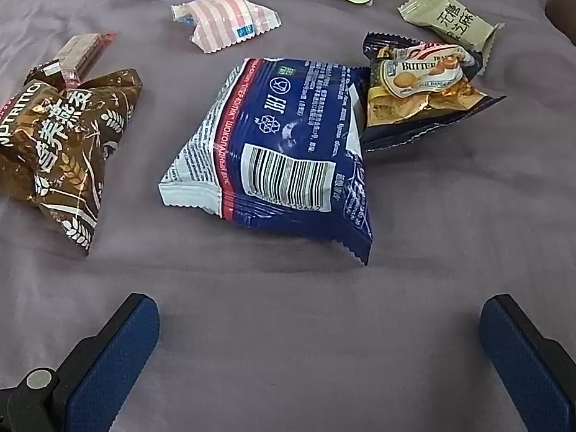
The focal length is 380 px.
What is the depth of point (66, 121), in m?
0.13
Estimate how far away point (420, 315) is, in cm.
11.0
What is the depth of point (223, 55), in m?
0.18
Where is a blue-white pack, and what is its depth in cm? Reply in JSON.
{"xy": [275, 156], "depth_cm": 10.4}
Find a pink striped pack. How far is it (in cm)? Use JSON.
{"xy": [223, 16], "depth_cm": 18.2}
